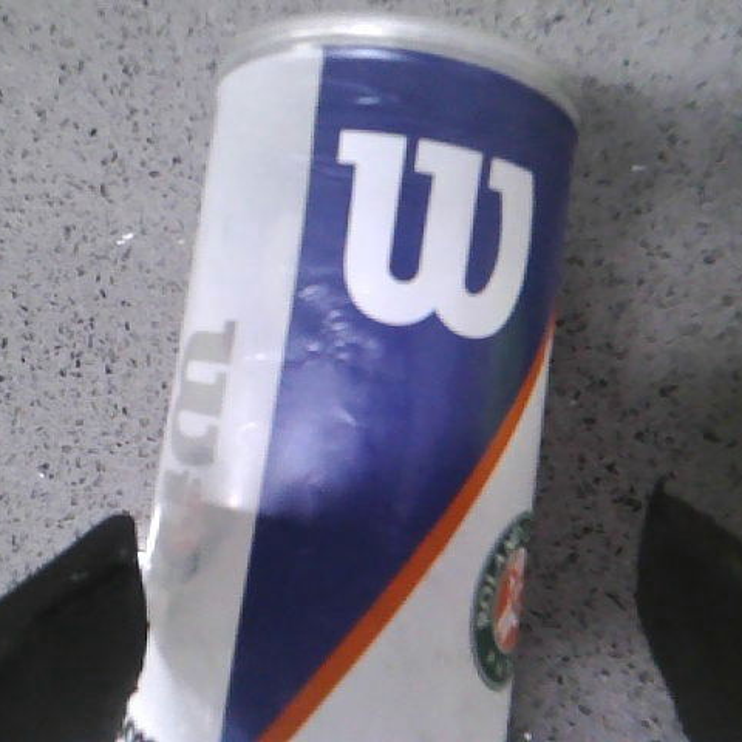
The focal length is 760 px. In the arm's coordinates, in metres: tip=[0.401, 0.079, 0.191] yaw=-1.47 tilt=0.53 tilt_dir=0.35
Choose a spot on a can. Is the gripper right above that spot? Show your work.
Can: pixel (339, 537)
Where the gripper would land: (398, 560)
Offset right in the image ~ -0.009 m
Offset up in the image ~ 0.004 m
Image right, in the arm's axes = (cos(yaw), sin(yaw)) = (cos(-1.47), sin(-1.47)) = (0.101, -0.995)
Image up, in the arm's axes = (-sin(yaw), cos(yaw)) = (0.995, 0.101)
Move = offset right * image right + offset up * image up = -0.009 * (0.101, -0.995) + 0.004 * (0.995, 0.101) = (0.003, 0.009) m
Goal = tip + move = (0.401, 0.079) + (0.003, 0.009) = (0.404, 0.088) m
Length of the move = sqrt(0.003**2 + 0.009**2) = 0.009 m
Lined up (within 0.02 m)? 0.009 < 0.02, so yes
